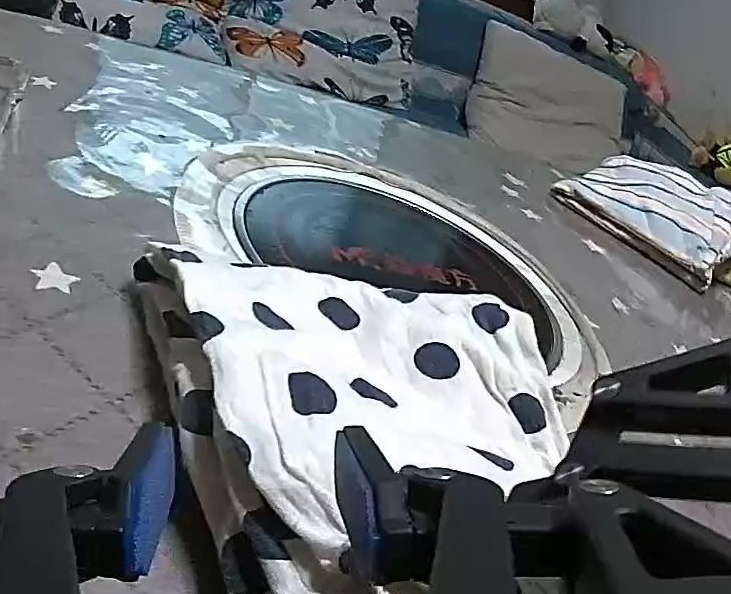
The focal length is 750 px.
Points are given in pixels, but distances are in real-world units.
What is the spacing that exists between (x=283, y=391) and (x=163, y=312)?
0.086 m

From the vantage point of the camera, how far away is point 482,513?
9.9 cm

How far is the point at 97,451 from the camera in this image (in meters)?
0.265

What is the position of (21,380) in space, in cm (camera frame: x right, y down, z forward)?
(-13.6, 3.5, 27.6)

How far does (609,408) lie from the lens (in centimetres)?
20.9

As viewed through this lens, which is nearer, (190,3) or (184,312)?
(184,312)

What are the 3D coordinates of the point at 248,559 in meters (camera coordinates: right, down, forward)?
(-0.034, 0.081, 0.218)

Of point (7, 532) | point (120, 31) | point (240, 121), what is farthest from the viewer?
point (120, 31)

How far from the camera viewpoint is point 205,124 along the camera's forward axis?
0.582m

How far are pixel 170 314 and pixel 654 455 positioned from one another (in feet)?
0.679

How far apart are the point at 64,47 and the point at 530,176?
520 mm

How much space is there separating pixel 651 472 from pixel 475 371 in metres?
0.162

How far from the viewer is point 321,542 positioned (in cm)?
21.4

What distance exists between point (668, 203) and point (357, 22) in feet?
4.955

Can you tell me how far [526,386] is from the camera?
0.353 meters

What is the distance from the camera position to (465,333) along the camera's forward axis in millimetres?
363

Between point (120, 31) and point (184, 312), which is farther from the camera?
point (120, 31)

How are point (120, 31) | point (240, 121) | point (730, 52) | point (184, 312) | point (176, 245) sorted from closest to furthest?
point (184, 312) < point (176, 245) < point (240, 121) < point (120, 31) < point (730, 52)

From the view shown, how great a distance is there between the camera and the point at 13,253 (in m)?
0.340

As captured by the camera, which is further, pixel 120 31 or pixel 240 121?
pixel 120 31

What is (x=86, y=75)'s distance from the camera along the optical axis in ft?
1.894

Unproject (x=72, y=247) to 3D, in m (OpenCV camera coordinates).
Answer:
(-0.151, -0.025, 0.366)

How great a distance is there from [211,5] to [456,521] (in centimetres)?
205.5
